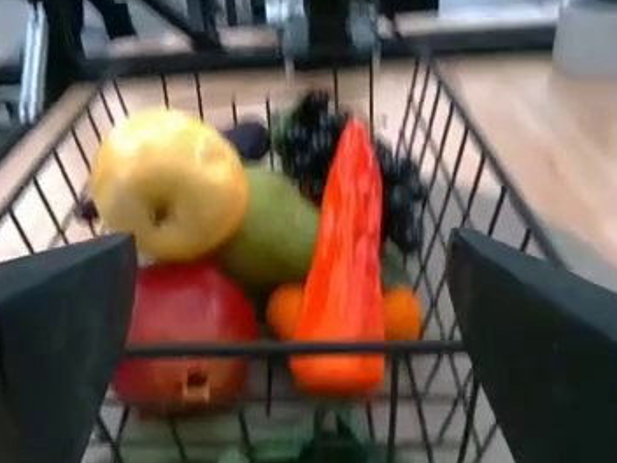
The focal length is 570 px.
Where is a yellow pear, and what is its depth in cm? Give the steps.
Location: (167, 167)
Edge pixels: (107, 137), (234, 232)
Apparent size = sqrt((234 - 107)**2 + (232 - 137)**2) = 159 px
Real size ~ 7.7 cm
Depth = focal length * real size / apparent size = 570 * 7.7 / 159 = 27.6 cm
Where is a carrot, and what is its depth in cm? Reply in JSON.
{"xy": [342, 299], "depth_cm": 25.9}
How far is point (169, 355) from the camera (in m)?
0.185
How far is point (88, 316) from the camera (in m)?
0.080
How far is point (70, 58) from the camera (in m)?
0.818
